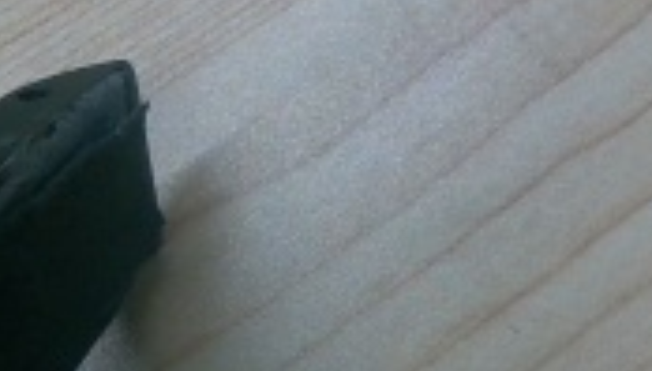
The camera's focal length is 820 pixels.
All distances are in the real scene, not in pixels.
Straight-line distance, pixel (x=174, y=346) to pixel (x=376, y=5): 4.9 centimetres.
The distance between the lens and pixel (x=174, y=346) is 10.0 centimetres.
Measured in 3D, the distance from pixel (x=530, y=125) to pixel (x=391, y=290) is 2.7 centimetres.
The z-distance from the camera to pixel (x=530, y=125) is 10.0 centimetres.
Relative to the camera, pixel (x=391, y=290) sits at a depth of 9.7 centimetres.
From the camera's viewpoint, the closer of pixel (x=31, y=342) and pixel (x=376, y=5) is pixel (x=31, y=342).
